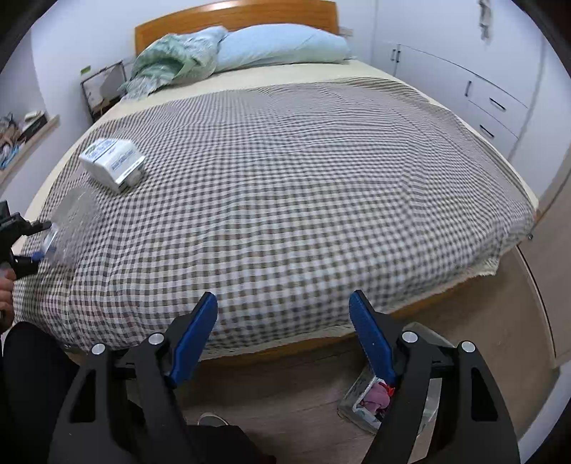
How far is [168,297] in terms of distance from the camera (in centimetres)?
21.4

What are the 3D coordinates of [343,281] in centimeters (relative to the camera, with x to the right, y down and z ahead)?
(6.5, 4.7, 23.1)

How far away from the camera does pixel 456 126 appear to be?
1.737 feet

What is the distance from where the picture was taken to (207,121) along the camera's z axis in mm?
471

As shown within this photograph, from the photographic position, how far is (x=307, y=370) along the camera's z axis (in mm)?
555

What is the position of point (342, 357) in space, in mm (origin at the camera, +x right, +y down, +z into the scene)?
(174, 359, 575)

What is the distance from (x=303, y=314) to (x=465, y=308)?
0.83 m

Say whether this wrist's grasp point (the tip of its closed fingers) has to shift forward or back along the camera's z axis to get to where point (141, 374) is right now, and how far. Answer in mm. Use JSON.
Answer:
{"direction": "back", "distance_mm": 75}

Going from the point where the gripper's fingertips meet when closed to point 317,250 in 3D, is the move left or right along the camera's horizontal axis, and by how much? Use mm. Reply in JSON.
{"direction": "right", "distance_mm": 36}

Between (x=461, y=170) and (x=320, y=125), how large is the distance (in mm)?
352

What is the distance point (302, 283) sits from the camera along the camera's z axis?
22.7cm

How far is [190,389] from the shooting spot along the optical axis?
50.4 cm

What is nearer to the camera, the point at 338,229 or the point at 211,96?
the point at 338,229

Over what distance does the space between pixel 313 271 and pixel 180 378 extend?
0.604 feet

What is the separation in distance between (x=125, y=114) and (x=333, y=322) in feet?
3.50

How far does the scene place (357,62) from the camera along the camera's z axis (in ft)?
3.69

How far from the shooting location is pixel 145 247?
0.24 m

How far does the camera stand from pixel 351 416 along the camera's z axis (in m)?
0.44

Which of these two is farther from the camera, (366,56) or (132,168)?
(366,56)

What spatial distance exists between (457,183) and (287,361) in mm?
630

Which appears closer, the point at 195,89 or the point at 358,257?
the point at 358,257

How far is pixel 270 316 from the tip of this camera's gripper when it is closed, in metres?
0.10

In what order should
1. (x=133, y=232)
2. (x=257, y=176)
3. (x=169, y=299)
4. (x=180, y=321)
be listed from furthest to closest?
(x=257, y=176) → (x=133, y=232) → (x=169, y=299) → (x=180, y=321)

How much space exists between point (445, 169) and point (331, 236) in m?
0.34

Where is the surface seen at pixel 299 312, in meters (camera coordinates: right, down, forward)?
(0.016, 0.077, 0.219)

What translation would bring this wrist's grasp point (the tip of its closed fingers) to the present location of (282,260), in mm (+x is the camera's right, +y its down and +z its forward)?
(-2, -11, 109)

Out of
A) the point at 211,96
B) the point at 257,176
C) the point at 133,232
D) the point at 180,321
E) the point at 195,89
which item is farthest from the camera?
the point at 195,89
